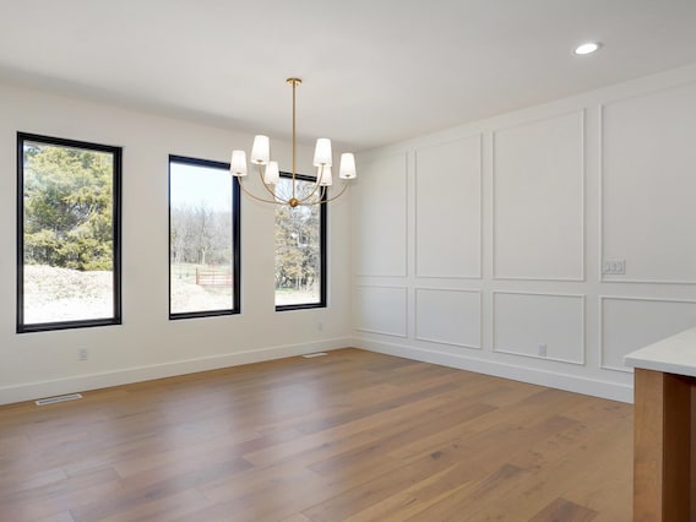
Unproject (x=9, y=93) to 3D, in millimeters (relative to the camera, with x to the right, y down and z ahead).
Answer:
(-2865, -1414, 3852)

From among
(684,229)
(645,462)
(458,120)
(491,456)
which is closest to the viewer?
(645,462)

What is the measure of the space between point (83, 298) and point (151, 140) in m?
1.69

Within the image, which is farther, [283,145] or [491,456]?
[283,145]

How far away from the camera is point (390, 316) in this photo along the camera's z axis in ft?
19.6

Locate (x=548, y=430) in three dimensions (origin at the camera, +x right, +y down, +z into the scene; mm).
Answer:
(1403, 1190, 3246)

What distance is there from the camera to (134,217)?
14.8 ft

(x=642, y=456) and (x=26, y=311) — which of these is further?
(x=26, y=311)

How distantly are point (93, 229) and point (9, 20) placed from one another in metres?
1.96

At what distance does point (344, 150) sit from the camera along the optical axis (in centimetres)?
620

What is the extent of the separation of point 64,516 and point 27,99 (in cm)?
348

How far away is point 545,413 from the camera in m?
3.61

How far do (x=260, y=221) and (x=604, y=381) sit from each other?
392 cm

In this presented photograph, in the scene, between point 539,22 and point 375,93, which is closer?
point 539,22

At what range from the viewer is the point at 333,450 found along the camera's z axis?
289 cm

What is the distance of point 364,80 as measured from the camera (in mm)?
3813

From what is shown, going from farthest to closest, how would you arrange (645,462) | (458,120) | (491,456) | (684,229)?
(458,120) → (684,229) → (491,456) → (645,462)

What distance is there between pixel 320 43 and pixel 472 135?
239cm

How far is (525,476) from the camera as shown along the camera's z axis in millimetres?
2553

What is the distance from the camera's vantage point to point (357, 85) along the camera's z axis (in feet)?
12.8

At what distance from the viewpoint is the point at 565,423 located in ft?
11.1

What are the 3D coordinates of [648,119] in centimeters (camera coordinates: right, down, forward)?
(247, -116, 381)

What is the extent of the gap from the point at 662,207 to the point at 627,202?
0.25 meters
